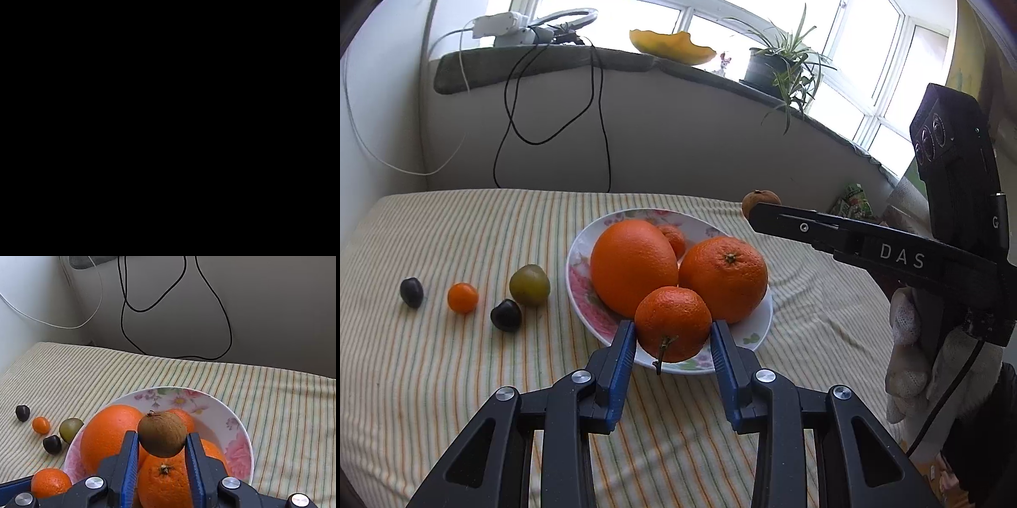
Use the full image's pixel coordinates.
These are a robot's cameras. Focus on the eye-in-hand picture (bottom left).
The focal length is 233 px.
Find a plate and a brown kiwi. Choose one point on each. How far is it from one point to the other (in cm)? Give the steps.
Plate: at (237, 440), depth ≈ 19.5 cm
Brown kiwi: at (162, 433), depth ≈ 11.1 cm
Difference across the image ≈ 7.4 cm
Depth difference = 19.5 - 11.1 = 8.4 cm
Total distance = sqrt(difference across the image^2 + depth difference^2) = sqrt(7.4^2 + 8.4^2) = 11.2 cm
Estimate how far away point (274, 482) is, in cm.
18.0
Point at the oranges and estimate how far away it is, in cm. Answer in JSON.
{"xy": [165, 493], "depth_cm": 14.1}
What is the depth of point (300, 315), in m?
0.38
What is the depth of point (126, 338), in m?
0.62
